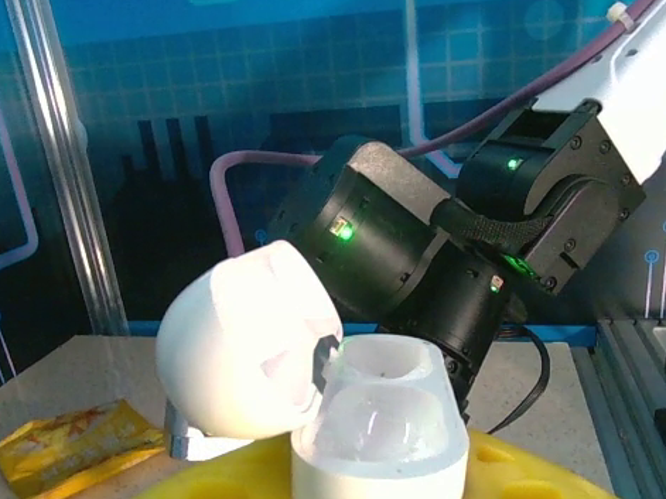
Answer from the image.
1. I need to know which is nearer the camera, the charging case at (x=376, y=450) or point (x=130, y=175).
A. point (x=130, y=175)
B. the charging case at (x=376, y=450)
B
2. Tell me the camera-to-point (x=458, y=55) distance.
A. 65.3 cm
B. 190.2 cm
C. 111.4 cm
A
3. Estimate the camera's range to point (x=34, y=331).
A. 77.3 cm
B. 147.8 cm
A
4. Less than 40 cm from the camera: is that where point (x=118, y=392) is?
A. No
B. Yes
A
